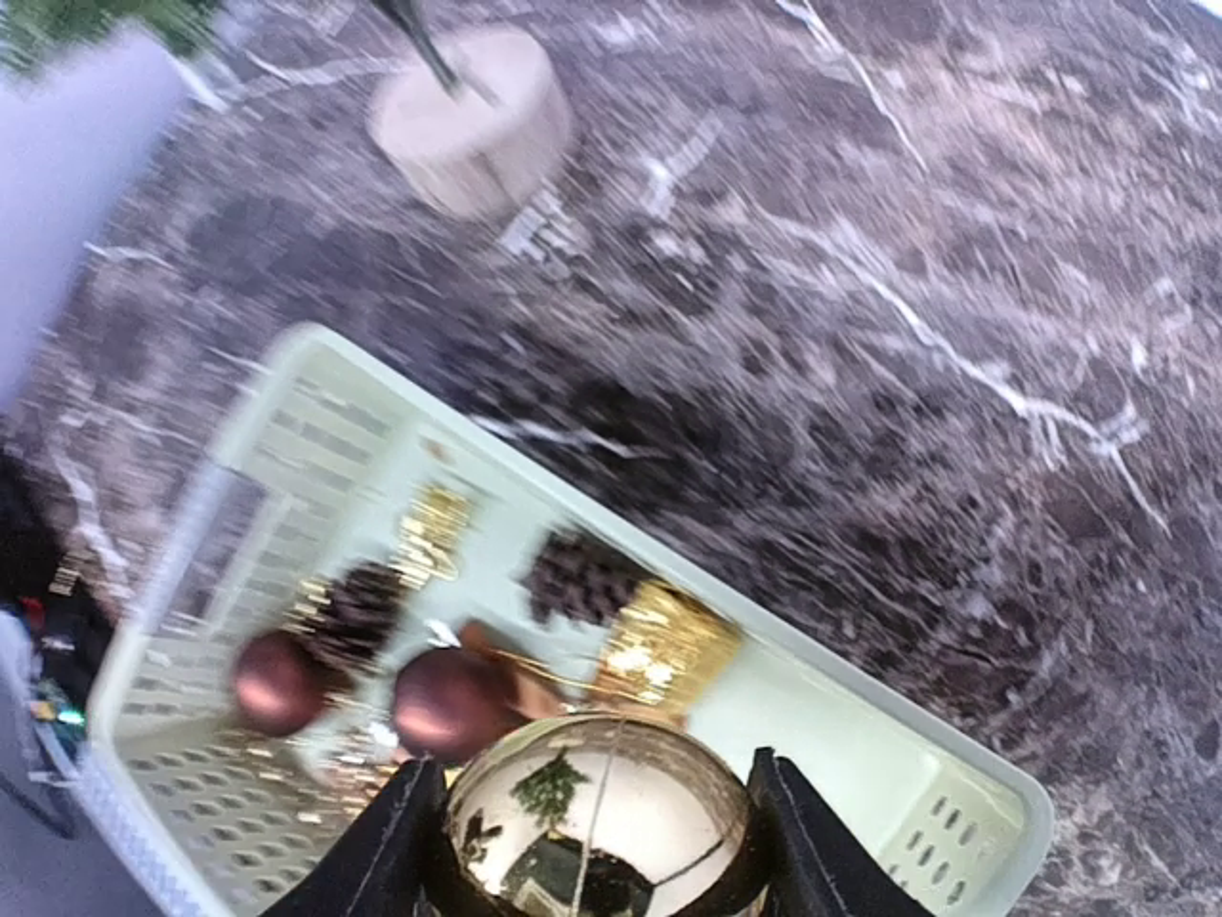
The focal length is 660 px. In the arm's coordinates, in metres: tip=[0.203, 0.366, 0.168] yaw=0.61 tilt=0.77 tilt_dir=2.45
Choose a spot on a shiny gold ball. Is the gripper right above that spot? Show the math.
Shiny gold ball: pixel (596, 812)
Going straight down, the gripper lands at: (596, 791)
Gap right in the picture ≈ 0.006 m
Gap up in the picture ≈ 0.004 m
Picture right, in the arm's axes = (cos(yaw), sin(yaw)) = (cos(0.61), sin(0.61)) = (0.820, 0.573)
Picture up, in the arm's axes = (-sin(yaw), cos(yaw)) = (-0.573, 0.820)
Move = gap right × picture right + gap up × picture up = 0.006 × (0.820, 0.573) + 0.004 × (-0.573, 0.820) = (0.003, 0.007) m
New position = tip + move = (0.203, 0.366) + (0.003, 0.007) = (0.206, 0.373) m
Length of the move = √(0.003² + 0.007²) = 0.008 m
Lined up (within 0.02 m)? 0.008 < 0.02, so yes
